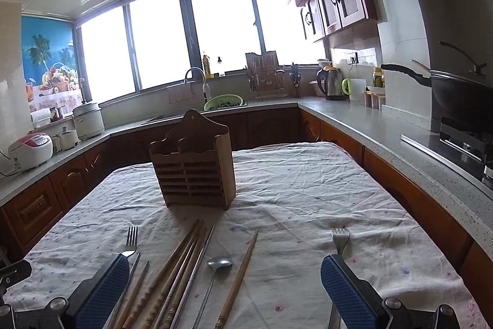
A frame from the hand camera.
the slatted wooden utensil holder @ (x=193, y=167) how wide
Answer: Approximately 15.8cm.
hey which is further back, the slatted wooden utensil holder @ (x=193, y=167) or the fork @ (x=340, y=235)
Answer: The slatted wooden utensil holder sits farther back.
